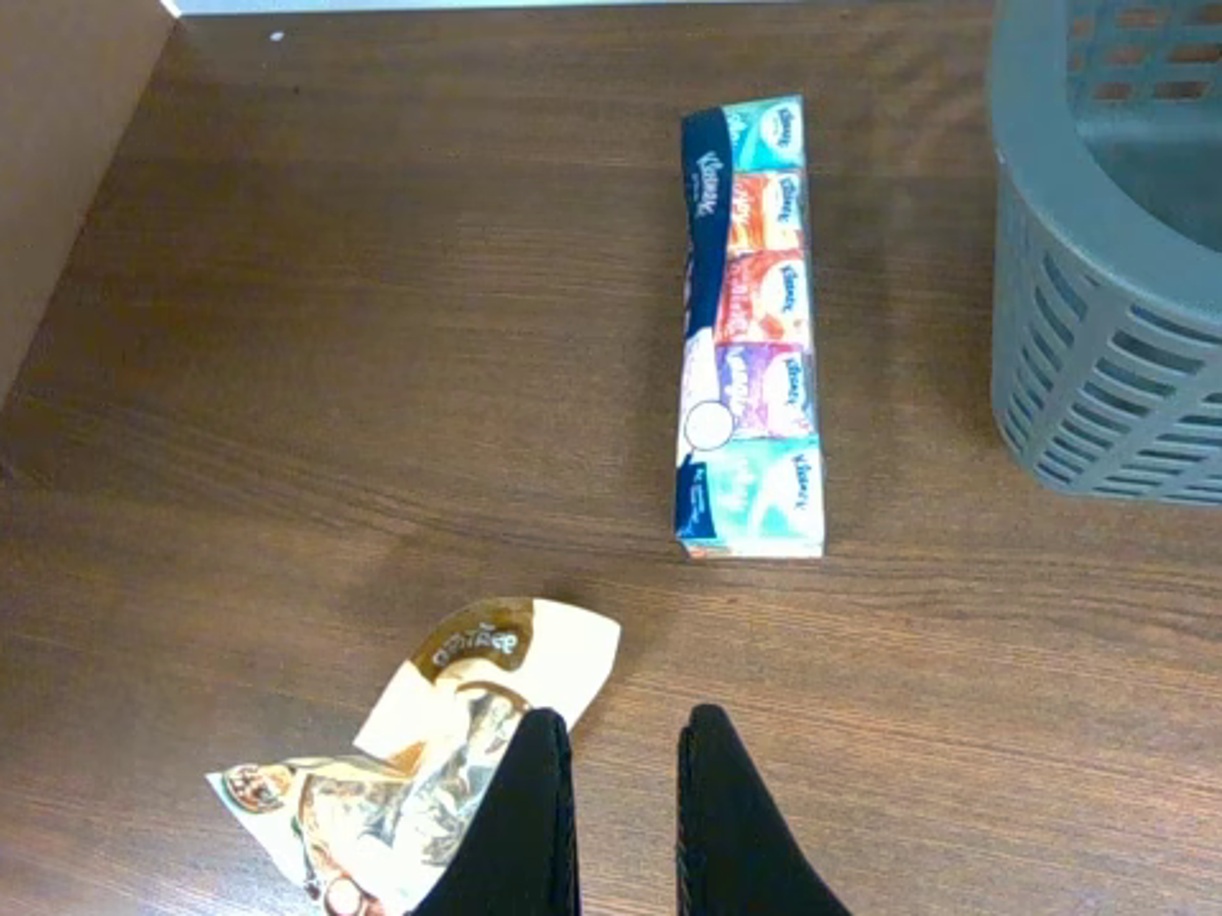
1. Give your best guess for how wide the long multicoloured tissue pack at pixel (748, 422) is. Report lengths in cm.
around 6.7 centimetres
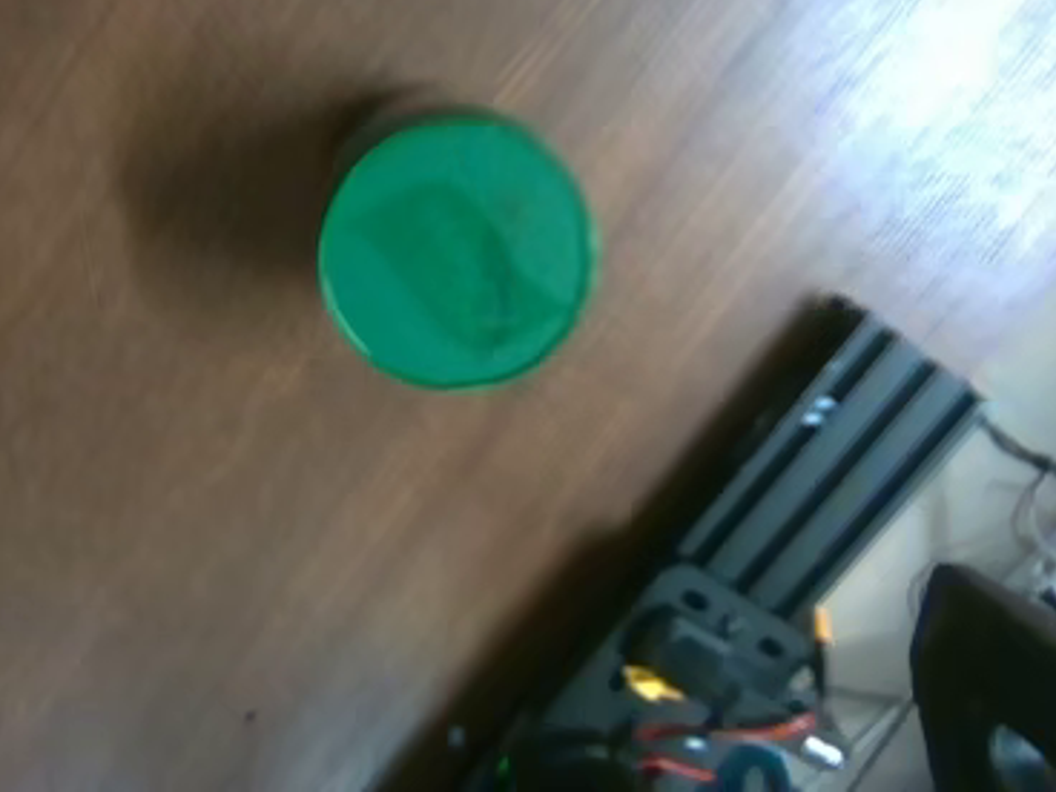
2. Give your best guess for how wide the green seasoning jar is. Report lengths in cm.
around 6.5 centimetres
